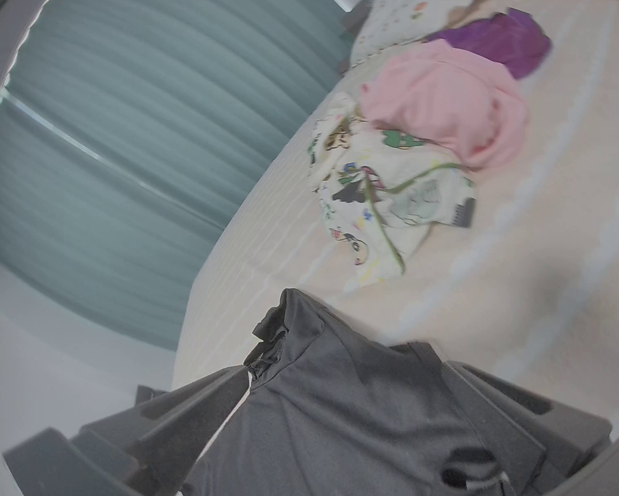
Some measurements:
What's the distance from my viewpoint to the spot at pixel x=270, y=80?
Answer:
about 1.14 meters
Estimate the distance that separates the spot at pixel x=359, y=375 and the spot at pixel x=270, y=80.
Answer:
about 1.53 meters
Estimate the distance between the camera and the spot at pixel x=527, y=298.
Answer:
about 0.09 meters
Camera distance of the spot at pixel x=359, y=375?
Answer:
about 0.15 meters
